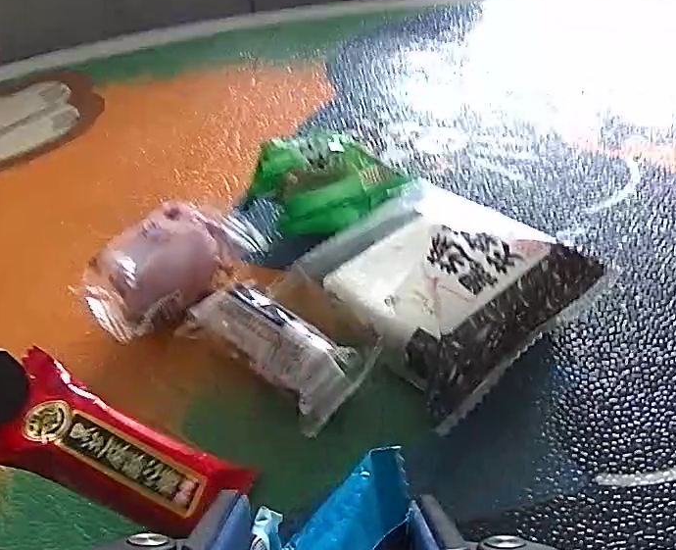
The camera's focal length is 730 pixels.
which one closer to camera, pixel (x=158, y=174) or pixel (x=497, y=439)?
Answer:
pixel (x=497, y=439)
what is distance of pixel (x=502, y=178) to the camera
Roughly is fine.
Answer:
27 cm
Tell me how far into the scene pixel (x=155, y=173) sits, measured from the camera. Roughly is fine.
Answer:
32 cm
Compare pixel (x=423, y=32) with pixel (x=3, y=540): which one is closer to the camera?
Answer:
pixel (x=3, y=540)
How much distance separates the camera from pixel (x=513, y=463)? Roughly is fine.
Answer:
18 cm
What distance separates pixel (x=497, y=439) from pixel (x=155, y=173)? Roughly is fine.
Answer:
21 cm
